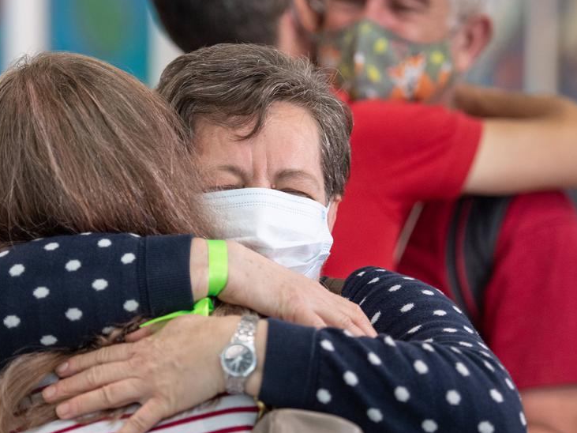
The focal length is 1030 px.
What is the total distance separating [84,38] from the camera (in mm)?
7766

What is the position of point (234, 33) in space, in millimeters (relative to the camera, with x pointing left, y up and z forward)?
(131, 438, 2457)

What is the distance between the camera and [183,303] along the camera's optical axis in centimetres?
134

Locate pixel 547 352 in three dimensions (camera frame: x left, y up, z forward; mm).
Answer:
(-555, -292, 2223)

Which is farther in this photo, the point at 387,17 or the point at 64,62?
the point at 387,17

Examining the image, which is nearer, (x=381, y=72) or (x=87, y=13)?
(x=381, y=72)

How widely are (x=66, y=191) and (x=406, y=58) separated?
1320mm

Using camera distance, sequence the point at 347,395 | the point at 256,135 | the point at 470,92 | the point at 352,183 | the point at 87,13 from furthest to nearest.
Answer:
the point at 87,13
the point at 470,92
the point at 352,183
the point at 256,135
the point at 347,395

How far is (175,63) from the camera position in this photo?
1.66 m

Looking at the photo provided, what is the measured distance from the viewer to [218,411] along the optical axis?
52.0 inches

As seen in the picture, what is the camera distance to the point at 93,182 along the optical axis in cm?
138

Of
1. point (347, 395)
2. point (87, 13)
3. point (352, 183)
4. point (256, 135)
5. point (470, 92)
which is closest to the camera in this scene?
point (347, 395)

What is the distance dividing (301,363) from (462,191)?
1046 mm

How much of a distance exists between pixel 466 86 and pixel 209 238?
5.05 ft

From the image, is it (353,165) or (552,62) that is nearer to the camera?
(353,165)

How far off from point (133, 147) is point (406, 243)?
3.86 feet

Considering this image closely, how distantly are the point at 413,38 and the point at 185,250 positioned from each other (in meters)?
1.32

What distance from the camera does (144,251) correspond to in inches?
52.3

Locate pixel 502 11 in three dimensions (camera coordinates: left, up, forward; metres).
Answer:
(-1.84, 1.76, 8.83)

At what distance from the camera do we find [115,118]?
1.39 metres

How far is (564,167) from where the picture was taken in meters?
2.29

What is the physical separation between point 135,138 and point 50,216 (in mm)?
154

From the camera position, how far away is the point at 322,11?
258cm
